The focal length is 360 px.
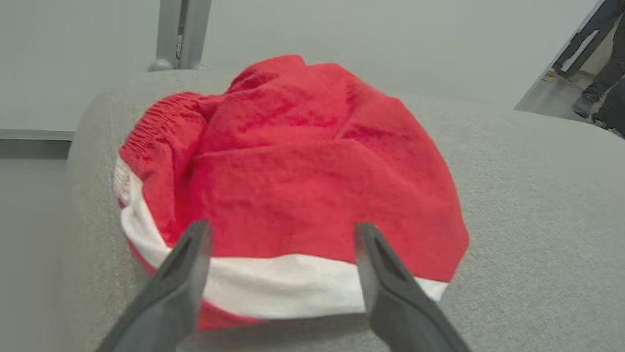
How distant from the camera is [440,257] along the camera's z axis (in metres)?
0.192

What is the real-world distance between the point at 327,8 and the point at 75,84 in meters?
0.466

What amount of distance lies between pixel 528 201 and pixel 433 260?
0.199 metres

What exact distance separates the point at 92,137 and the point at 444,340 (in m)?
0.335

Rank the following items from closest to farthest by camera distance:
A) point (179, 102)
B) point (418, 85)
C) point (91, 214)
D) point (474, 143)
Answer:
point (179, 102) → point (91, 214) → point (474, 143) → point (418, 85)

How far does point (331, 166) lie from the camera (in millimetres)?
177

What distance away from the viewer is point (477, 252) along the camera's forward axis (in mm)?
260

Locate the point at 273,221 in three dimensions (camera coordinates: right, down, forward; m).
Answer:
(-0.018, 0.021, 0.160)

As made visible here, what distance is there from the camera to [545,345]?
21.6 cm

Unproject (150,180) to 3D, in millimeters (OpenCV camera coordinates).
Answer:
(-78, 2, 165)

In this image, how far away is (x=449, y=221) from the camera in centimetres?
19.9

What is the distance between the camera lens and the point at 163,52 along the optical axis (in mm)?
601

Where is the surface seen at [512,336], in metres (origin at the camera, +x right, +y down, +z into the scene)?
(0.116, 0.093, 0.213)

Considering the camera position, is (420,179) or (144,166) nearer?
(144,166)

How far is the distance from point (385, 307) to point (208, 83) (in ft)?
1.051

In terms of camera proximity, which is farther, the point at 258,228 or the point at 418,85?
the point at 418,85

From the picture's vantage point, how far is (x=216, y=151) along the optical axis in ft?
0.592

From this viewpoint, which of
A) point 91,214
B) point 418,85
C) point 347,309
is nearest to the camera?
point 347,309

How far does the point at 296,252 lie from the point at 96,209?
175mm

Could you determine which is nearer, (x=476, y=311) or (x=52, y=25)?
(x=476, y=311)

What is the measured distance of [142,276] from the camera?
187mm

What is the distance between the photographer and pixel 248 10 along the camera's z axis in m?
0.625

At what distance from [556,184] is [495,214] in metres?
0.123
